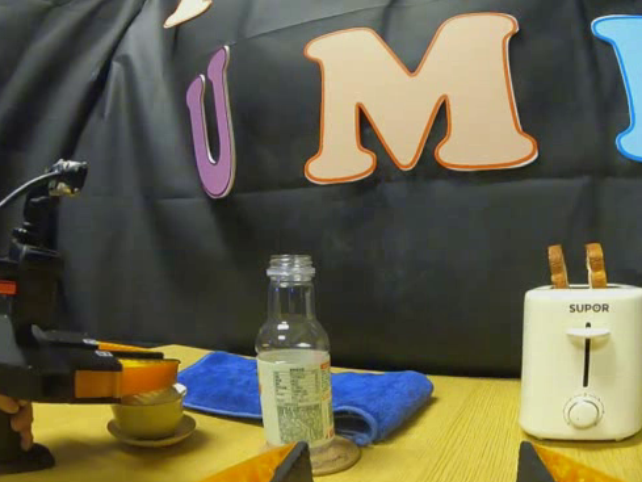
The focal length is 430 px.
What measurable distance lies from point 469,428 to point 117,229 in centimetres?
82.8

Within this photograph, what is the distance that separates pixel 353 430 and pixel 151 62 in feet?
3.628

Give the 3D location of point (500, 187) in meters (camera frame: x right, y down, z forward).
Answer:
(0.258, -0.093, 0.563)

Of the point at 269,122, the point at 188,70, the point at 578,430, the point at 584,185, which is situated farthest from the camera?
the point at 188,70

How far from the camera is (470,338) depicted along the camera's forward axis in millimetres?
598

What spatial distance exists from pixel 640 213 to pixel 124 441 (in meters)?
0.713

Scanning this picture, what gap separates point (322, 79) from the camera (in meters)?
0.711

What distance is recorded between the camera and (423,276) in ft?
2.042

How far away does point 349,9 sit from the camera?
0.706 meters

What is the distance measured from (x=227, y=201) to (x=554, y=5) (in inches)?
28.22

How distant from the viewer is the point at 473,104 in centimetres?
57.6

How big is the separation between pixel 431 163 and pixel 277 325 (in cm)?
40.6

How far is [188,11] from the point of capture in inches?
38.05

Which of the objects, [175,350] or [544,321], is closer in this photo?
[544,321]

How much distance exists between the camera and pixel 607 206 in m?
0.486

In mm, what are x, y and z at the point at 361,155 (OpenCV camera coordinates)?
(61, -156, 660)

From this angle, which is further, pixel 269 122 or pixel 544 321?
pixel 269 122

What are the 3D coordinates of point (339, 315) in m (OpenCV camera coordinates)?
(0.029, 0.144, 0.702)

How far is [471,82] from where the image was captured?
57.7cm

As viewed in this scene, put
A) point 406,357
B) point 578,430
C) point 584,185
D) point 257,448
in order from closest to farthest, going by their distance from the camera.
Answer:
point 578,430 → point 257,448 → point 584,185 → point 406,357

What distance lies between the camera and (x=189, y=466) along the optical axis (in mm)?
332

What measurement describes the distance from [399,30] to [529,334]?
1.995 ft
